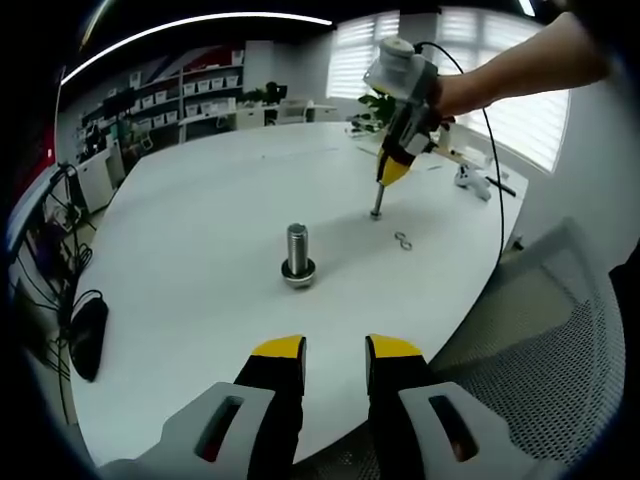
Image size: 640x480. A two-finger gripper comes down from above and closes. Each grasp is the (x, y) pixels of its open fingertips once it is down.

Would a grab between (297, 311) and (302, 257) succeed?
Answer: No

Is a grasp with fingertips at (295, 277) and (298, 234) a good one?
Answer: Yes

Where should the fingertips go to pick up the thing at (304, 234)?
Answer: [[284, 236], [316, 273]]

